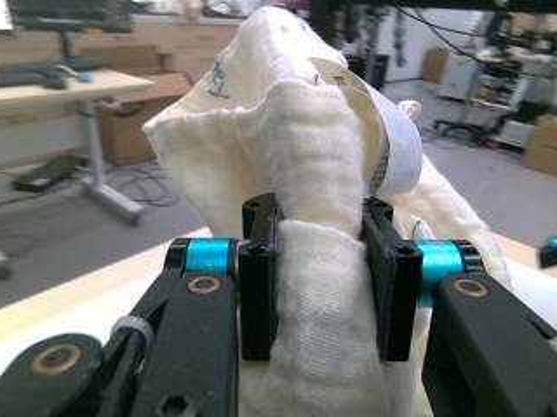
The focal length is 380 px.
What distance separates point <58, 179> from the camera?
Options: 2.02 m | 1.43 m
2.02 m
Distance between point <253, 287> and point <131, 299> please
Options: 2.39 m | 1.29 m | 0.37 m | 0.69 m
0.37 m
Say which is more distant from the camera: point <523, 158> or point <127, 207>.
Options: point <523, 158> | point <127, 207>
point <523, 158>
is point <131, 299> closer than 0.72 m to the camera
Options: Yes | No
Yes
